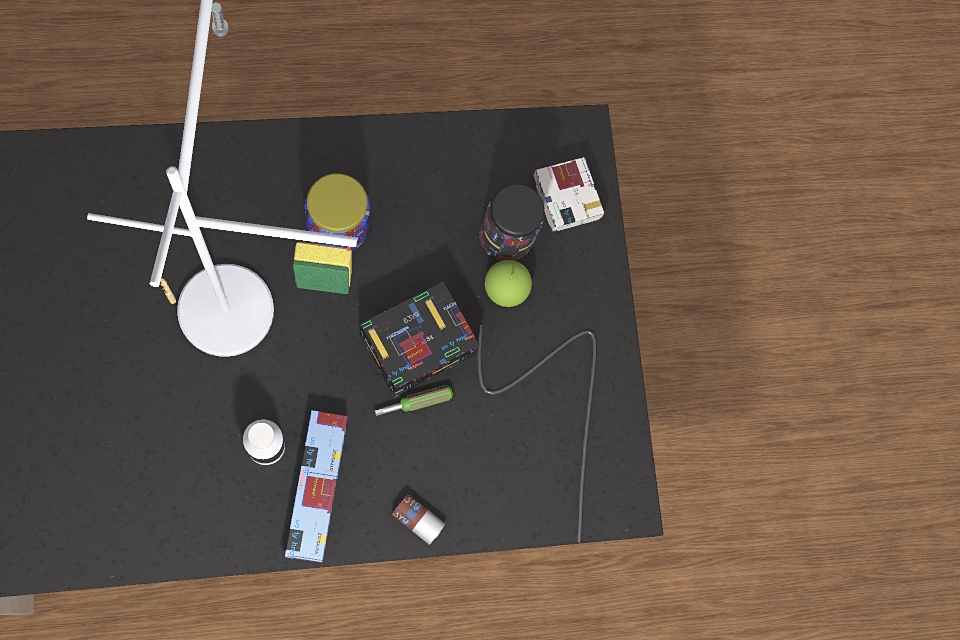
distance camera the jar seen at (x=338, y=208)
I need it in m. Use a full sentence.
The estimated depth of the jar seen at (x=338, y=208) from the camera is 1.50 meters.
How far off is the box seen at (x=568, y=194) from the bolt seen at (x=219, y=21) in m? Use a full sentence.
The direct distance between the bolt seen at (x=219, y=21) and the box seen at (x=568, y=194) works out to 0.60 meters.
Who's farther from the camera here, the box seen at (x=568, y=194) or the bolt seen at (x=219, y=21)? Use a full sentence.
Ranking the box seen at (x=568, y=194) and the bolt seen at (x=219, y=21) by depth, the farther comes out as the box.
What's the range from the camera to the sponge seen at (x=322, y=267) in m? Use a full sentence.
In camera coordinates, the sponge seen at (x=322, y=267) has a depth of 1.22 meters.
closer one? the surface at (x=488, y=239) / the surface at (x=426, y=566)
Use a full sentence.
Of the surface at (x=488, y=239) and the surface at (x=426, y=566), nearest the camera position is the surface at (x=488, y=239).
